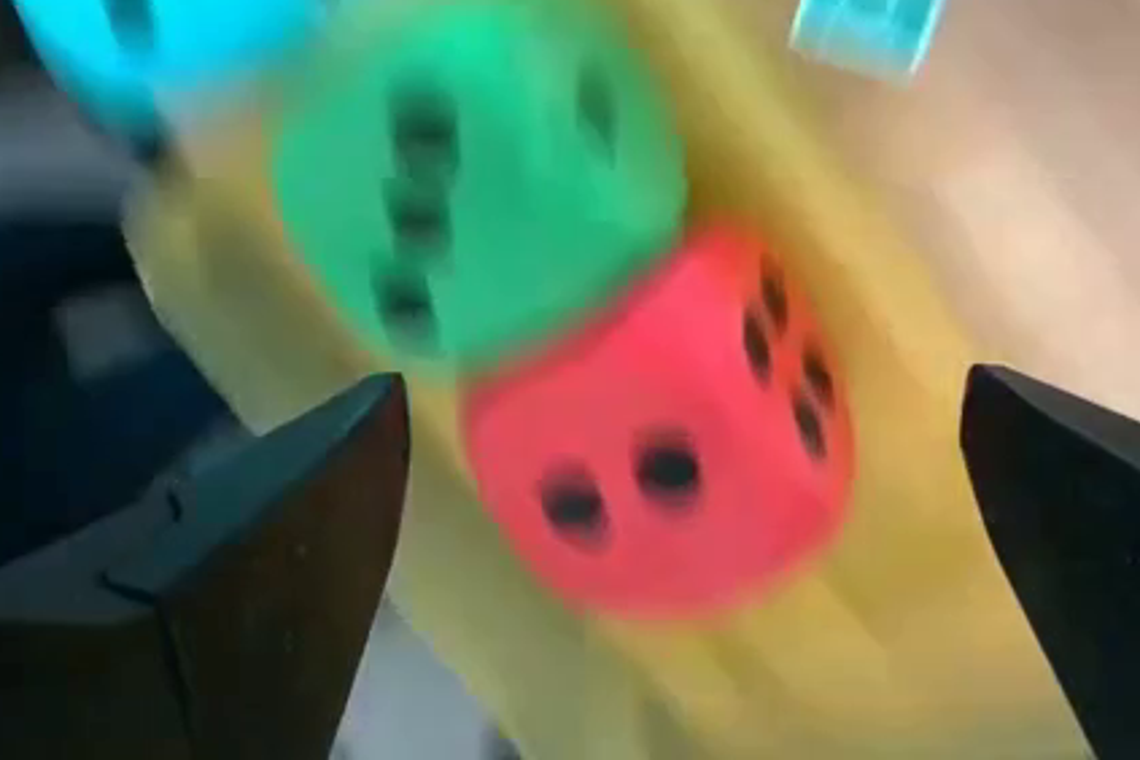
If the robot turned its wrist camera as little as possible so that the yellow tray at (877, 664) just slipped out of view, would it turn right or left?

left

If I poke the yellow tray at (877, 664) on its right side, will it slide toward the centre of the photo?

yes

